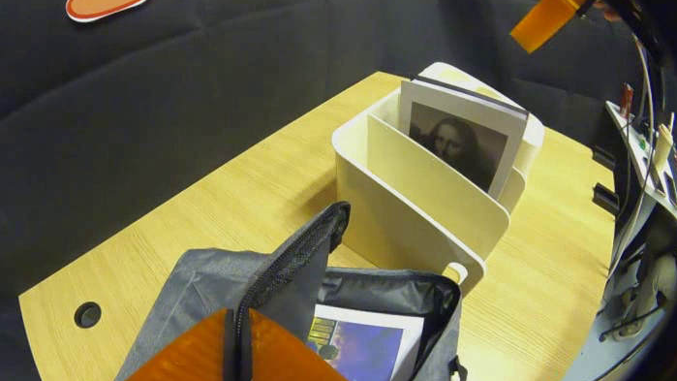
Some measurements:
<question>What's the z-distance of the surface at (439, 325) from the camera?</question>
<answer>Roughly 13.3 in.</answer>
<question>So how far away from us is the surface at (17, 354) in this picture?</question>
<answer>Roughly 11.6 in.</answer>
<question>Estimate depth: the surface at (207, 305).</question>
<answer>Roughly 13.7 in.</answer>
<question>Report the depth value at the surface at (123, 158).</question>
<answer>Roughly 15.2 in.</answer>
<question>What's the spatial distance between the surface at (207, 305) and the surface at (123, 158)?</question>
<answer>Roughly 11.3 in.</answer>
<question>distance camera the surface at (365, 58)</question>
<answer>Roughly 32.8 in.</answer>
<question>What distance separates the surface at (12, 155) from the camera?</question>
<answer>Roughly 8.8 in.</answer>
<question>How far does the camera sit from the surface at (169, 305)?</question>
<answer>Roughly 13.5 in.</answer>
